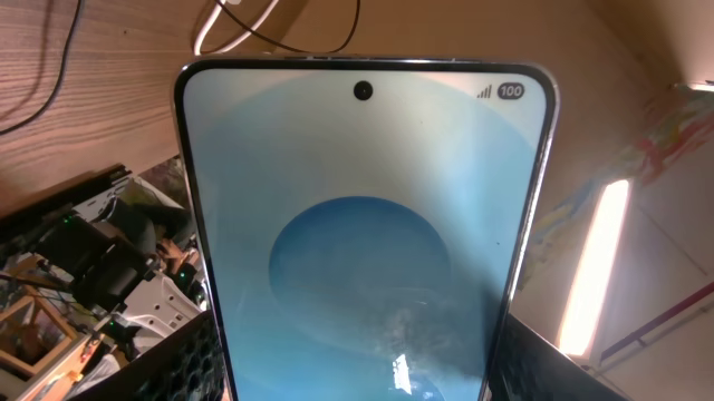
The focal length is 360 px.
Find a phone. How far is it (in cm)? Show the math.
Pixel: (365, 159)
Endpoints: (198, 228), (528, 228)
Size in pixels = 528 − 198 = 330 px
Real size ≈ 7.2 cm
Distance = focal length × real size ÷ size in pixels = 360 × 7.2 ÷ 330 = 7.9 cm
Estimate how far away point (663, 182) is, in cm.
211.4
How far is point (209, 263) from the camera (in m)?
0.082
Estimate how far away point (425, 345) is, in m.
0.090
